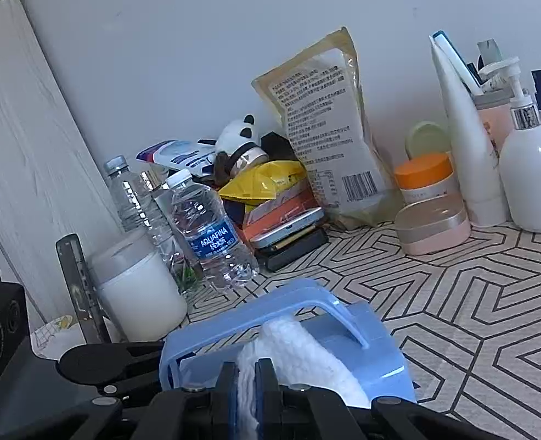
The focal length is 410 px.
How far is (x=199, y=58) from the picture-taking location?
70.9 cm

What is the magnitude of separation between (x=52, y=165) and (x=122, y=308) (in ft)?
2.568

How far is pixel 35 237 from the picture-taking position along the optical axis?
3.140 feet

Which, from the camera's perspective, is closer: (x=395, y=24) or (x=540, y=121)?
(x=540, y=121)

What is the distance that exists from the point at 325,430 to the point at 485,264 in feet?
0.871

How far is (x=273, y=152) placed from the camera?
0.605 meters

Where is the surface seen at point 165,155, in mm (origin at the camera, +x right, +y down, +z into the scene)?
(-182, -116, 701)

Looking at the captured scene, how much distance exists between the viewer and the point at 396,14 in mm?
454

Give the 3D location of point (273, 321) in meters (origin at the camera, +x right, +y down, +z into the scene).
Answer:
(0.001, 0.040, 0.159)

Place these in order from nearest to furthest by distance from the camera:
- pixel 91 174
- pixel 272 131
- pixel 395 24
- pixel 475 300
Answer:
pixel 475 300
pixel 395 24
pixel 272 131
pixel 91 174

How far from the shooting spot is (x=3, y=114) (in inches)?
36.17

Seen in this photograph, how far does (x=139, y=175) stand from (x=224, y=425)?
48.9cm

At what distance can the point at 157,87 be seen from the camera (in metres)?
0.815

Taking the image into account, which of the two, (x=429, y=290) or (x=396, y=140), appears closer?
(x=429, y=290)

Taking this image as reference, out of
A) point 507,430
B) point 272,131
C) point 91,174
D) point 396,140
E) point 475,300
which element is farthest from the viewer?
point 91,174

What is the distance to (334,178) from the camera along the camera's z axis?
1.530 feet

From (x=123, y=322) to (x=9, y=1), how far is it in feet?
3.821

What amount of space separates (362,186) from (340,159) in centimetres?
3.9

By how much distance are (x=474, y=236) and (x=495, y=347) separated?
0.155m

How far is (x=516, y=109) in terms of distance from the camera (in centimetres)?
27.9

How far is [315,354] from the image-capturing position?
0.448 ft

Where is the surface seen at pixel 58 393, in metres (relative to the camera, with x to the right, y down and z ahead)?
(-0.109, 0.085, 0.175)

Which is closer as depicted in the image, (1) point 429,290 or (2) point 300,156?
(1) point 429,290
